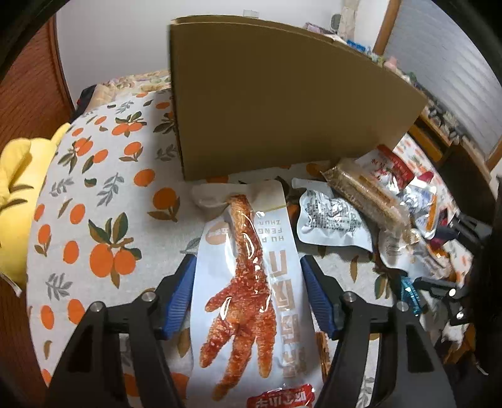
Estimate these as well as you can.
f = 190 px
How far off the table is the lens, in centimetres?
It's 12.9 centimetres up.

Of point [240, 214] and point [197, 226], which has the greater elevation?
It's point [240, 214].

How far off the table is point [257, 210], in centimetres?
Its height is 1.6 centimetres.

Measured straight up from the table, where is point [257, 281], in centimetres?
Its height is 2.1 centimetres.

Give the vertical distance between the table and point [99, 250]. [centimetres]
Its height is 0.0 centimetres.

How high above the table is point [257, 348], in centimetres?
It's 2.4 centimetres up.

